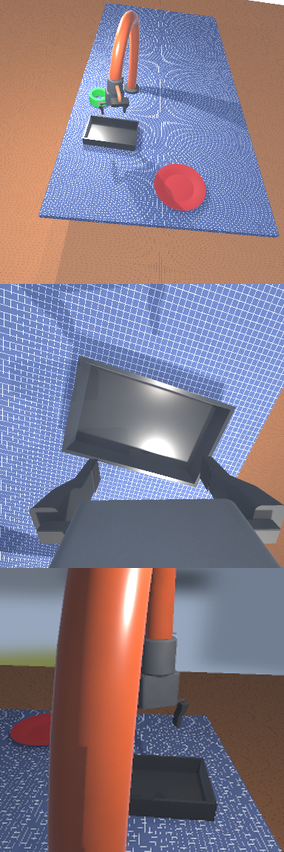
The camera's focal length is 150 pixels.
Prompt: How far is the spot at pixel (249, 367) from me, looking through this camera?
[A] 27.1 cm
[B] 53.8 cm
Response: A

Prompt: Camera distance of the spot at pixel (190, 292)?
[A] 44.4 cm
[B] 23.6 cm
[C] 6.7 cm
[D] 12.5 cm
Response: B

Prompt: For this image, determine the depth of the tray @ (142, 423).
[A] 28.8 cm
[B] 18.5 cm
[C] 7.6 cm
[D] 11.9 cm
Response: A

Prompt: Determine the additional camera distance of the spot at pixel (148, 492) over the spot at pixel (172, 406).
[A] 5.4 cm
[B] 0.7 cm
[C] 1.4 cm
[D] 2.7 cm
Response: A

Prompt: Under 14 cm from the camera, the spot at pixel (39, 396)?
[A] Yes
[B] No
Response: B

